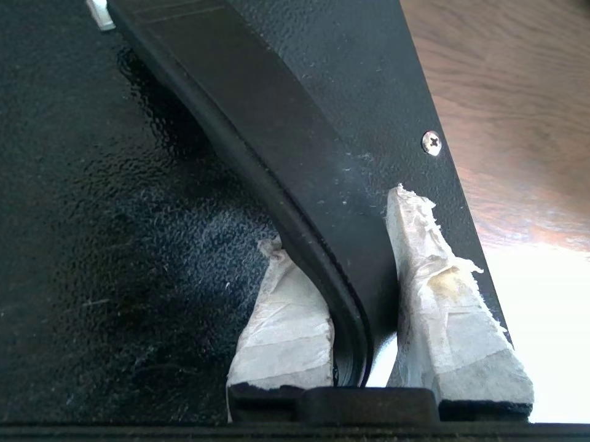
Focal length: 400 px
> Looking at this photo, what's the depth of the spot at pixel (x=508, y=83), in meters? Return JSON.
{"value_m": 0.517}
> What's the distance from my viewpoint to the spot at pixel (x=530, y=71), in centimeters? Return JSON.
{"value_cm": 52.2}
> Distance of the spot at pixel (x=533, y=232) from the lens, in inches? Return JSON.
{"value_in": 22.1}
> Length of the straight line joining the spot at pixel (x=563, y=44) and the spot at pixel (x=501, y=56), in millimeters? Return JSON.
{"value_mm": 106}
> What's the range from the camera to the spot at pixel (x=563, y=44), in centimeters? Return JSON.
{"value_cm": 52.6}
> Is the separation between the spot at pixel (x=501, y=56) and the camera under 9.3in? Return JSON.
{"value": false}
